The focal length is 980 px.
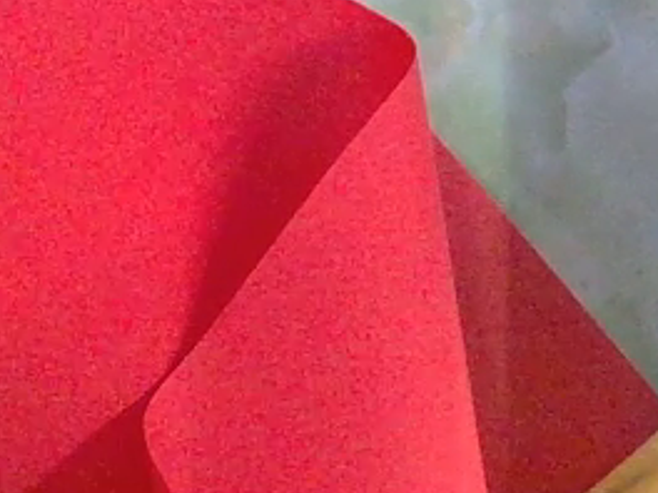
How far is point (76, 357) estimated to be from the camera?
0.098 m

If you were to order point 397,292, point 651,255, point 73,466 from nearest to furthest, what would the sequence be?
point 73,466, point 397,292, point 651,255

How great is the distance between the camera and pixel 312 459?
11.0cm

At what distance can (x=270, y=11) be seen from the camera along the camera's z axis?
12.9 cm

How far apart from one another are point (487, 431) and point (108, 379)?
5.3 centimetres

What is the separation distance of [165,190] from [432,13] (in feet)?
0.190

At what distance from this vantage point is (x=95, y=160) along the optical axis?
10.7 centimetres

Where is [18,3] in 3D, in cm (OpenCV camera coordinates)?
(-3.5, -2.8, 10.7)

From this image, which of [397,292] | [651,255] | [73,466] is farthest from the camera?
[651,255]

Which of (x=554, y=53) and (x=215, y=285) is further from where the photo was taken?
(x=554, y=53)

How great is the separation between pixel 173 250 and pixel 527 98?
0.230ft

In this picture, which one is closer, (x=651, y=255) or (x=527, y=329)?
(x=527, y=329)

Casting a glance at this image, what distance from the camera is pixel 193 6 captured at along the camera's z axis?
12.2 centimetres

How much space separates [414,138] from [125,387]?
0.055 m

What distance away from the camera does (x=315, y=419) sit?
0.111 metres

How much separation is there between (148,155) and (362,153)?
0.030 m

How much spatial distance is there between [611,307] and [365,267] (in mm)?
49

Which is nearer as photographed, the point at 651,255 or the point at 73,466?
the point at 73,466

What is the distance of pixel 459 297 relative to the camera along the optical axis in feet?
0.440

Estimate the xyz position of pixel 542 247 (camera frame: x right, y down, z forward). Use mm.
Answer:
(30, 0, 148)

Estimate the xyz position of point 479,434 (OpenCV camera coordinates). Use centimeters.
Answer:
(1.9, 2.4, 12.9)

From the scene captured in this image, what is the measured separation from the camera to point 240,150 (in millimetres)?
119

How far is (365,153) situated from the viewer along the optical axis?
128 mm
